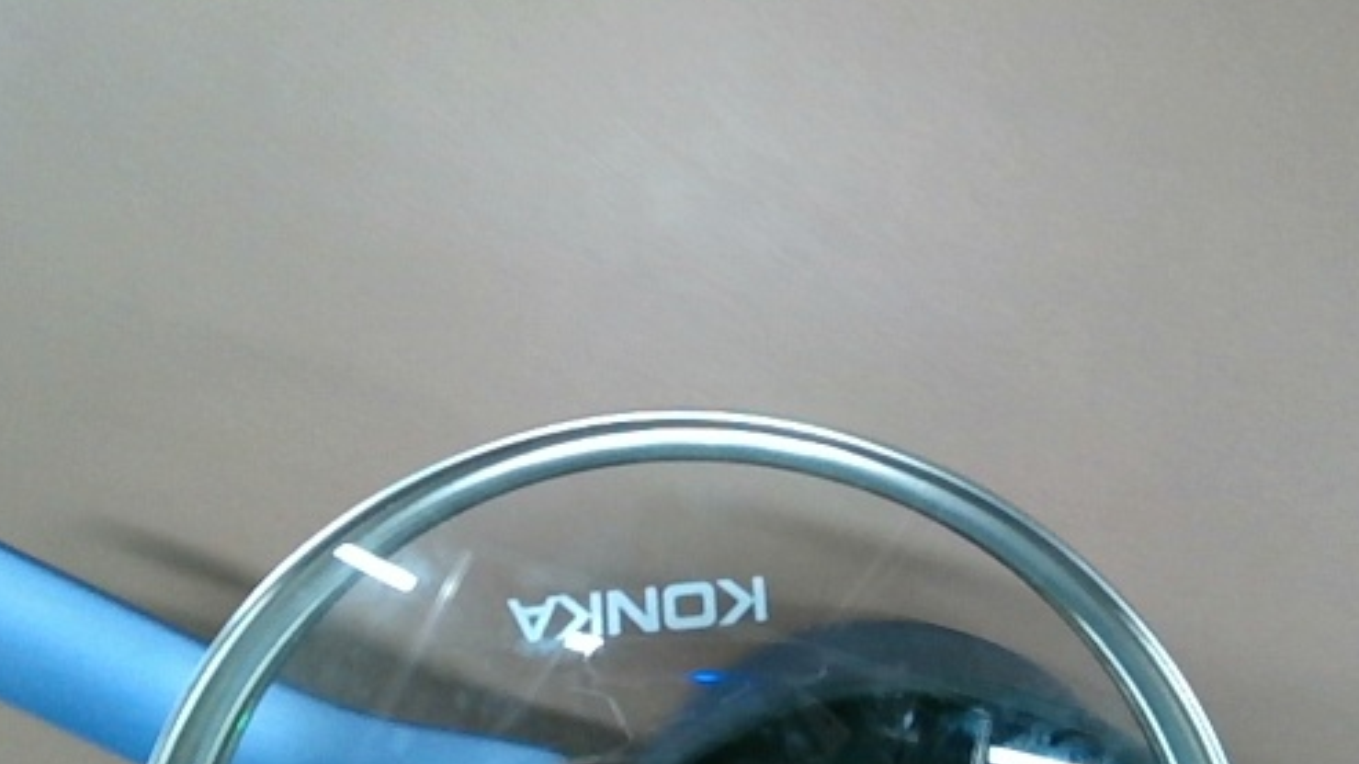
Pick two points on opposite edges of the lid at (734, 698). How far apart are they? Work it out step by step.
Real size ≈ 15.3 cm
Opposite edges: (189, 697), (1192, 699)
Apparent size = √((1192 - 189)² + (699 - 697)²) = 1003 px
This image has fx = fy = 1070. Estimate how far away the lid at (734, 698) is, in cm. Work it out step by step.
Distance = focal length · real size / apparent size = 1070 · 15.3 / 1003 = 16.3 cm
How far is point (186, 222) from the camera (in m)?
0.309
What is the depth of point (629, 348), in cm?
30.9
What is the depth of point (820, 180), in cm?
30.1
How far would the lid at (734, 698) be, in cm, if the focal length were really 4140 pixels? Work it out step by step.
Distance = focal length · real size / apparent size = 4140 · 15.3 / 1003 = 63.2 cm
